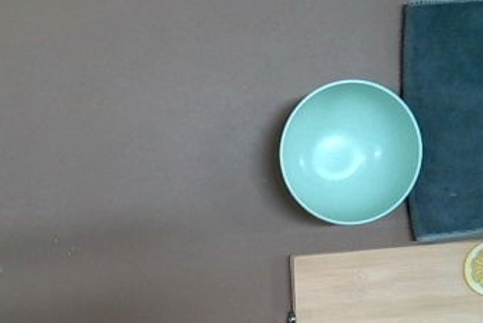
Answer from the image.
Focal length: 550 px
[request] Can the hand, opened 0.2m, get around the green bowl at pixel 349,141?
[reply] Yes.
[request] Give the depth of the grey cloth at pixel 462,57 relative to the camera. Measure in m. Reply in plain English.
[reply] The distance from the camera to the grey cloth at pixel 462,57 is 0.54m.
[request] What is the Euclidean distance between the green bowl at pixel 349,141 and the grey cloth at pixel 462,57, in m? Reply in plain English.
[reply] From the green bowl at pixel 349,141 to the grey cloth at pixel 462,57 it is 0.14m.
